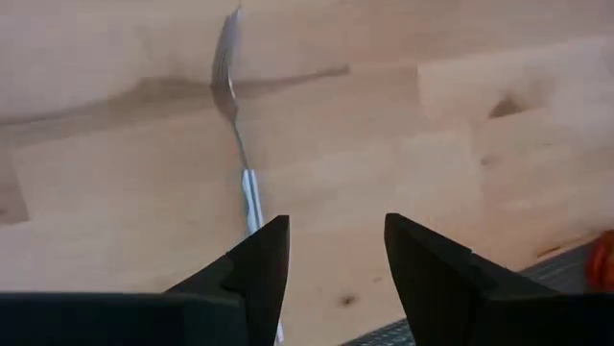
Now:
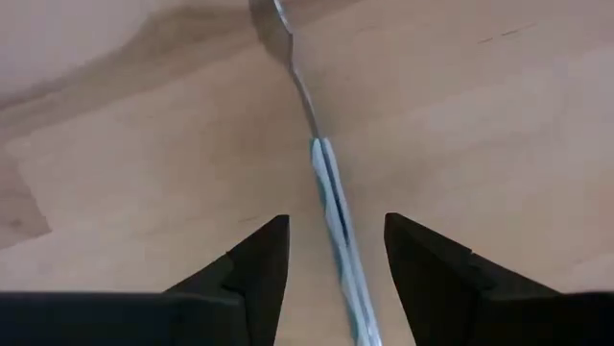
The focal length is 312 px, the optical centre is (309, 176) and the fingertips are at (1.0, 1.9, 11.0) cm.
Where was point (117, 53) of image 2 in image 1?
[108, 99]
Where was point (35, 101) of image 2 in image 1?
[33, 123]
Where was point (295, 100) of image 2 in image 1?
[234, 143]
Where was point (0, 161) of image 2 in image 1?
[0, 163]
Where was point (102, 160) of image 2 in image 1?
[84, 170]
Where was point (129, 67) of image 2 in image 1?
[117, 110]
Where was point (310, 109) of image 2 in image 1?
[243, 149]
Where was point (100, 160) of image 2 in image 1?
[82, 170]
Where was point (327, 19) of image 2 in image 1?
[261, 97]
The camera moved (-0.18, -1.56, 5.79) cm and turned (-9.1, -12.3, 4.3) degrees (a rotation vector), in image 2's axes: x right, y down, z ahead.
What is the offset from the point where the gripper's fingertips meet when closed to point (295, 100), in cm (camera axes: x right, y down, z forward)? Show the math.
In image 1: (234, 143)
Lens distortion: small
Without the rotation = (234, 143) rotated by (9.1, 12.3, -4.3) degrees = (297, 96)
Shift in y = 96 - 100 = -4 px, too small to triangulate
Depth by eye ~ 11.0 cm
Right of the camera = (x - centre x) * depth / focal length = (295 - 309) * 11.0 / 312 = -0.5 cm
Down from the camera = (y - centre y) * depth / focal length = (100 - 176) * 11.0 / 312 = -2.7 cm
From the fingertips = (right, down, depth) - fingertips = (-0.5, -2.7, 11.0) - (1.0, 1.9, 11.0) = (-1.5, -4.6, 0.0) cm
Is that point where the fingertips would close? no
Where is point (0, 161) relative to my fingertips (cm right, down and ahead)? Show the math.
In image 1: (0, 163)
Lens distortion: small
Without the rotation = (0, 163) rotated by (9.1, 12.3, -4.3) degrees = (106, 136)
Shift in x = 106 - 0 = 106 px
Pixels from centre = 106 - 309 = -203 px
Depth = (focal length * move right - pixels from centre * move ahead) / shift = (312 * (-0.18) - (-203) * 5.79) / 106 = (-56.16 - (-1175.37)) / 106 = 1119.21 / 106 = 10.6 cm
Right of the camera = (x - centre x) * depth / focal length = (0 - 309) * 10.6 / 312 = -10.5 cm
Down from the camera = (y - centre y) * depth / focal length = (161 - 176) * 10.6 / 312 = -0.5 cm
From the fingertips = (right, down, depth) - fingertips = (-10.5, -0.5, 10.6) - (1.0, 1.9, 11.0) = (-11.5, -2.4, -0.4) cm
Is that point where the fingertips would close? no
